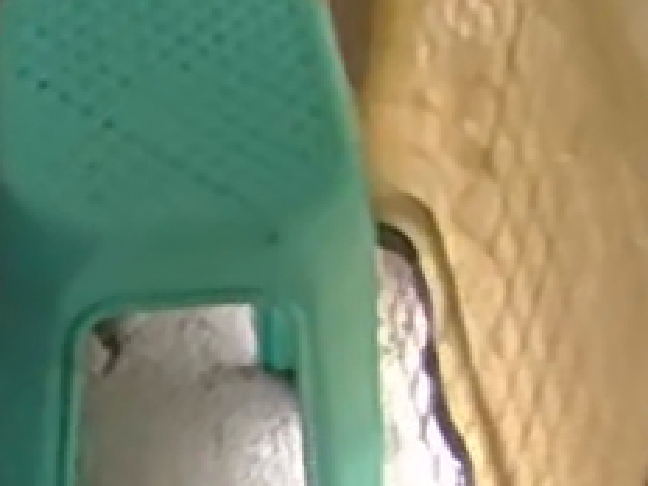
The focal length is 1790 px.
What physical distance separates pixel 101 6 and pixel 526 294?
45.2cm

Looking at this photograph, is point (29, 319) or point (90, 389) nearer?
point (29, 319)

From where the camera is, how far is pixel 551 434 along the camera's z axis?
1.525 metres

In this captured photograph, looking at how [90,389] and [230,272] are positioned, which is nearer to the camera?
[230,272]

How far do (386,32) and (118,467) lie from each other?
542 millimetres

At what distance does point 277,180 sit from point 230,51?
0.506 feet

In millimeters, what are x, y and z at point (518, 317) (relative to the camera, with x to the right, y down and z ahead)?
(175, 67, 1609)

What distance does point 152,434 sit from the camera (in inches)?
76.87

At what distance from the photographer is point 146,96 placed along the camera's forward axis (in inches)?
53.51

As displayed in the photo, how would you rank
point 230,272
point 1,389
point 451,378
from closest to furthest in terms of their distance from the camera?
point 230,272 < point 1,389 < point 451,378

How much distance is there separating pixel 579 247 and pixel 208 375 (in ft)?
2.320

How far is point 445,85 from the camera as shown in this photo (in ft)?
5.923

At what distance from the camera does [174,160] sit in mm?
1329

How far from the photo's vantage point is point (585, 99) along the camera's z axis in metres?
1.369

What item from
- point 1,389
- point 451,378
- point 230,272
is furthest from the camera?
point 451,378

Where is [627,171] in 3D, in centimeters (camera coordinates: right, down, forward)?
(22.0, -5.2, 129.4)

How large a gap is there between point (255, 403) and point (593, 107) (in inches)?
31.00

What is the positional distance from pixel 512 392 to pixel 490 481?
0.123 m

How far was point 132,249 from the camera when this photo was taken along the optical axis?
1304 mm

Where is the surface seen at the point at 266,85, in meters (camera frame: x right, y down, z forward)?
(-0.044, -0.122, 1.389)

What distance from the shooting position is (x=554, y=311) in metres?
1.513

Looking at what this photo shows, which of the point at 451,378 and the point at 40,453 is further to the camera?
the point at 451,378

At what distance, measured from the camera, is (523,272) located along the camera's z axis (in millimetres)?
1596
